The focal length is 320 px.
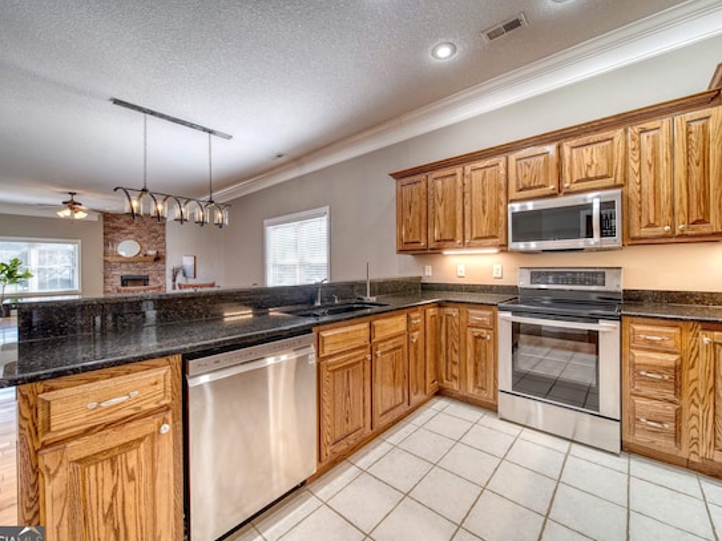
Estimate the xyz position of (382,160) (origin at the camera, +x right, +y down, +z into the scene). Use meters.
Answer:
(0.29, -1.37, 3.90)

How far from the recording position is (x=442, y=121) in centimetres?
333

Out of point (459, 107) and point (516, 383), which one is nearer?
point (516, 383)

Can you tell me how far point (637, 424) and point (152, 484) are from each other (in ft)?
8.52

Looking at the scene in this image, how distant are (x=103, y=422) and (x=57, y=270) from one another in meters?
10.5

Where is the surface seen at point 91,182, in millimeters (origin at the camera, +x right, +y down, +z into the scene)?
(-4894, -1610, 6213)

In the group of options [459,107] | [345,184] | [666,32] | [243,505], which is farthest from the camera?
[345,184]

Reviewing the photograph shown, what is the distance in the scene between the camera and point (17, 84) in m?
2.97

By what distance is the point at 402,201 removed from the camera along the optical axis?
3.32 metres

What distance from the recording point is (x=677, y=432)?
5.59 ft

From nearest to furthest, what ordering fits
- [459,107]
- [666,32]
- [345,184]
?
[666,32] → [459,107] → [345,184]

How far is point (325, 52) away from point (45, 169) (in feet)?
18.1

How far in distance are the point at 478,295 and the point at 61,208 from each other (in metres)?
10.3

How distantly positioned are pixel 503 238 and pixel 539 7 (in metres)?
1.57

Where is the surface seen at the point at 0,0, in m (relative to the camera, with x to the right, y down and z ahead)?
(-2.11, -1.59, 2.05)

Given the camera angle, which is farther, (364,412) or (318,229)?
(318,229)

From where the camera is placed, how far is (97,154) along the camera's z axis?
4752 millimetres

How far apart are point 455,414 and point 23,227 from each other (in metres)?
11.1

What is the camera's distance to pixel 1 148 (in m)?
4.48

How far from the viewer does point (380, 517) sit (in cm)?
157

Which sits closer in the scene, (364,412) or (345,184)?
(364,412)

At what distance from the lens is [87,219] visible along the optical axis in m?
9.17

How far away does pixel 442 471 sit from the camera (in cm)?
187
